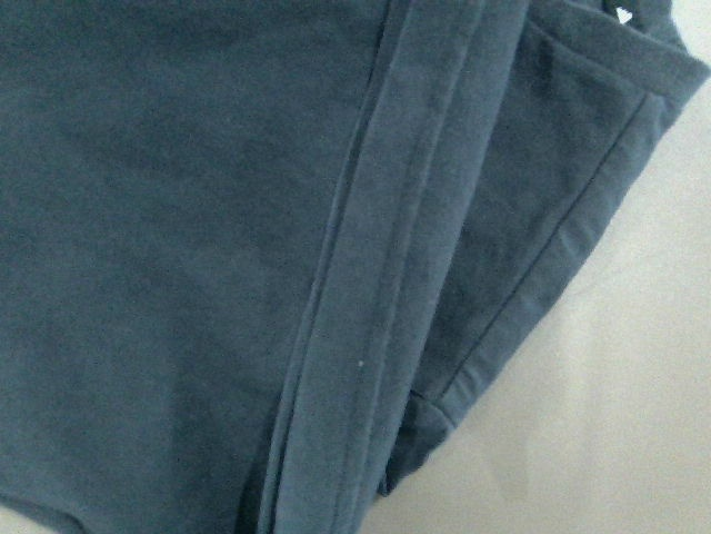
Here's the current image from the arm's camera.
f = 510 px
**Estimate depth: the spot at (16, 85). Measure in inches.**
about 5.9 in

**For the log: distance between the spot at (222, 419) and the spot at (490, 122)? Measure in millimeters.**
about 120 mm

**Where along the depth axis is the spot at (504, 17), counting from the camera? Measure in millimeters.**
about 164 mm

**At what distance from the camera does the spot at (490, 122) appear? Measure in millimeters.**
about 162 mm

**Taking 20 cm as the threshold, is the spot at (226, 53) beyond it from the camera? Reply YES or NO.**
NO

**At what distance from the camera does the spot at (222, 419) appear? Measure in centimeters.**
about 14.5 cm

